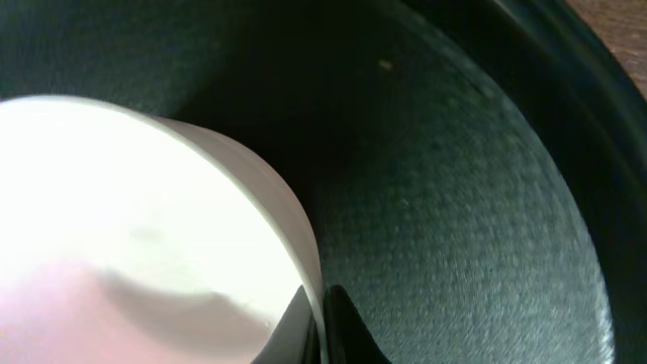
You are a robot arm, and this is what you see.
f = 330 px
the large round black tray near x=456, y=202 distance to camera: 102 mm
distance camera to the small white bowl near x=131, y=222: 122 mm
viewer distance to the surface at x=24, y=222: 110 mm
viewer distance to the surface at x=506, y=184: 97 mm
